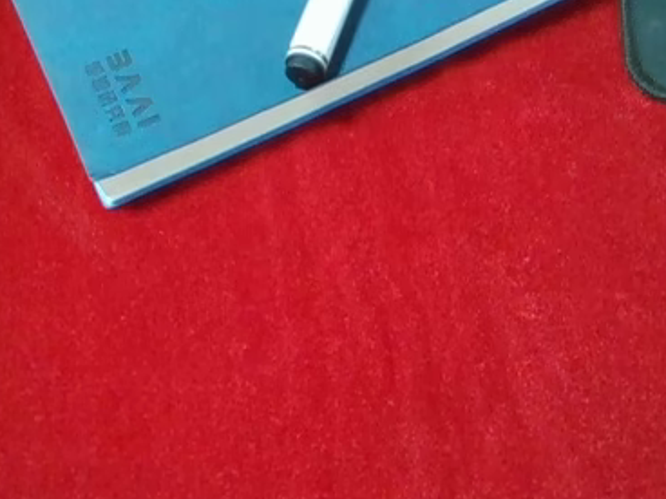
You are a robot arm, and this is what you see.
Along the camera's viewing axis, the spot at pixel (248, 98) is 16.7 inches out.
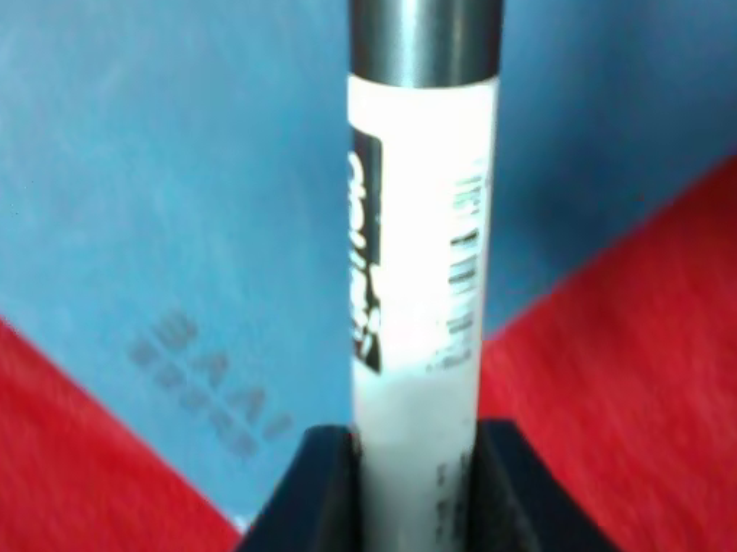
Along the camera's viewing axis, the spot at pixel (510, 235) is 7.6 inches out.
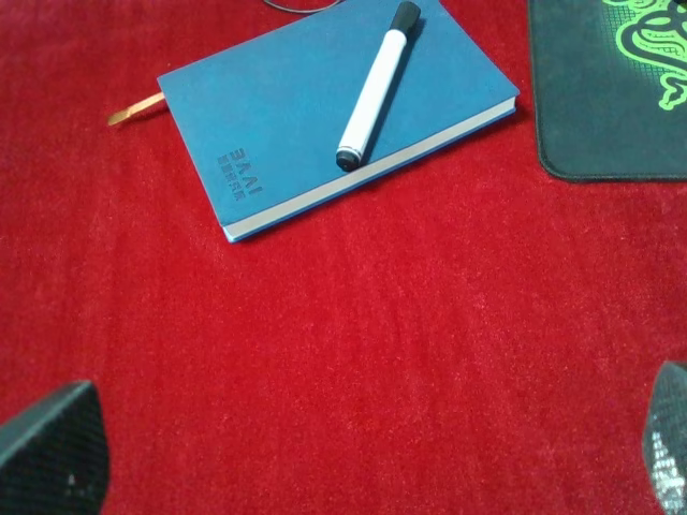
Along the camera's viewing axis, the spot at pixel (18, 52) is 22.1 inches out.
